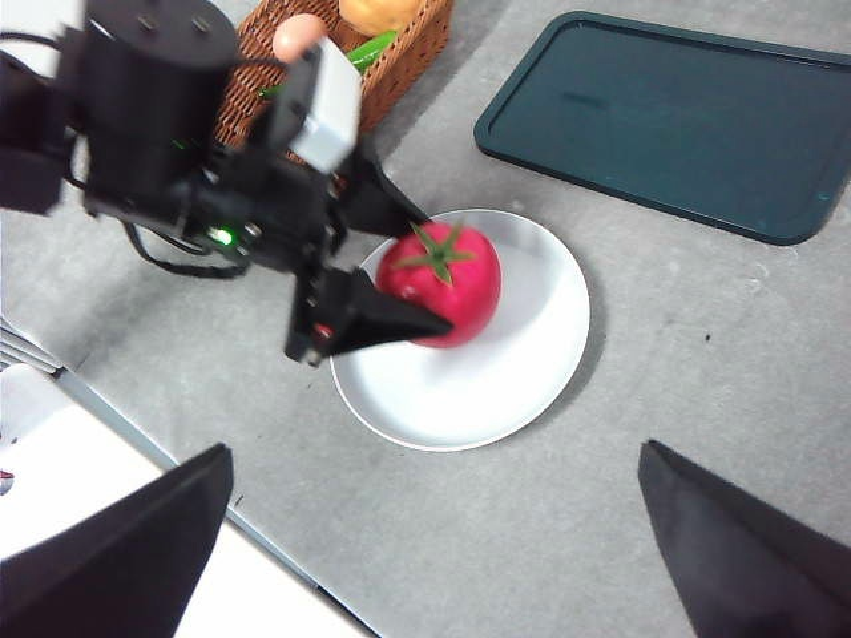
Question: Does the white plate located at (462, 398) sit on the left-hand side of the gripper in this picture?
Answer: no

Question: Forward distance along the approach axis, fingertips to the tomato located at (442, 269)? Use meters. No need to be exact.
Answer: 0.23 m

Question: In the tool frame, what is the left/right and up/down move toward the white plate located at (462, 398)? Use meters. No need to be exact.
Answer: 0.02 m right and 0.12 m down

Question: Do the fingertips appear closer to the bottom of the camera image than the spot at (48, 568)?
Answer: no

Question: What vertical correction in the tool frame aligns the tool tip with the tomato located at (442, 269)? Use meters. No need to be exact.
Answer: 0.03 m down

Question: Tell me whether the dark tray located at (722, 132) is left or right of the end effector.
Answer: right

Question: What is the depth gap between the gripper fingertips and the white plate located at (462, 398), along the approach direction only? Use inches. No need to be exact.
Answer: 10 in

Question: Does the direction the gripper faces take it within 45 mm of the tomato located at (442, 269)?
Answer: yes

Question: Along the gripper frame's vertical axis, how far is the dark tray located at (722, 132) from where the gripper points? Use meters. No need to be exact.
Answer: 0.04 m up

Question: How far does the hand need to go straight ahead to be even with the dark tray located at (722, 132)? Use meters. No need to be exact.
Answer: 0.35 m

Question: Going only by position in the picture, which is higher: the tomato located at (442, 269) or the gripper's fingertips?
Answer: the tomato located at (442, 269)

